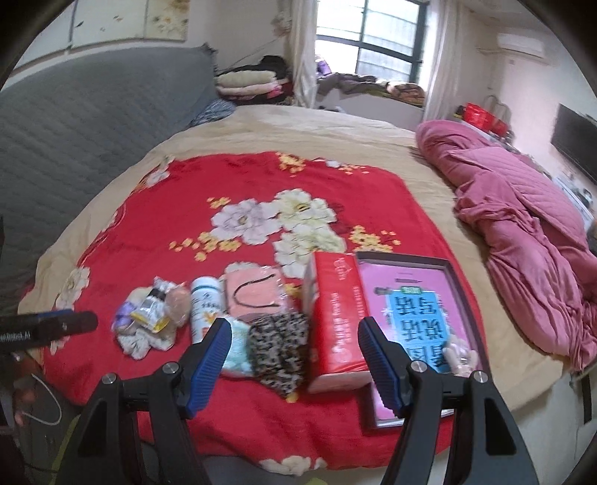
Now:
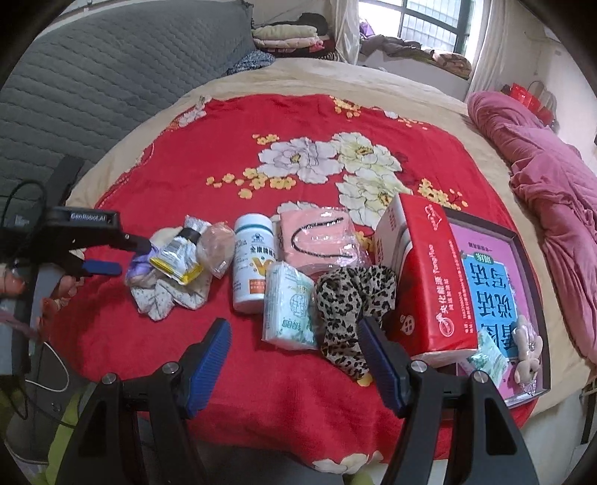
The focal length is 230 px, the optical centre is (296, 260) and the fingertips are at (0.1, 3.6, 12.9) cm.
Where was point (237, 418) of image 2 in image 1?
[199, 425]
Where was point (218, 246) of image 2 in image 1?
[177, 304]
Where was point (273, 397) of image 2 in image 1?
[223, 410]
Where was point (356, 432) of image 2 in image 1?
[290, 438]
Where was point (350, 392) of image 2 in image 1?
[281, 407]
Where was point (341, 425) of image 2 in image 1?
[277, 431]
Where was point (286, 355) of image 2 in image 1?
[232, 381]
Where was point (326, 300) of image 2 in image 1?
[255, 340]
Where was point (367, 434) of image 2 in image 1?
[299, 439]
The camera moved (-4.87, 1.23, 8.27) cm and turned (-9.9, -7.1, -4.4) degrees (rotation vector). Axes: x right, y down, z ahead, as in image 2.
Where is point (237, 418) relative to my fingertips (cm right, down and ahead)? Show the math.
Same point in image 1: (199, 425)
Lens distortion: too large to triangulate
Depth ≈ 15.9 cm
Right of the camera ≈ -5.1 cm
Down from the camera ≈ 13.7 cm
Offset = (right, down, depth) - fingertips = (-5.1, 13.7, 15.9) - (0.1, 3.6, 12.9) = (-5.2, 10.1, 3.0) cm
Would closing now pinch that exact spot? no
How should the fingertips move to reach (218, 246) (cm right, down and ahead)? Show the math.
Same point in image 1: (177, 304)
Lens distortion: too large to triangulate
Depth ≈ 22.0 cm
Right of the camera ≈ -7.8 cm
Down from the camera ≈ -1.4 cm
Offset = (right, down, depth) - fingertips = (-7.8, -1.4, 22.0) - (0.1, 3.6, 12.9) = (-7.9, -5.0, 9.1) cm
Would closing now pinch that exact spot? no
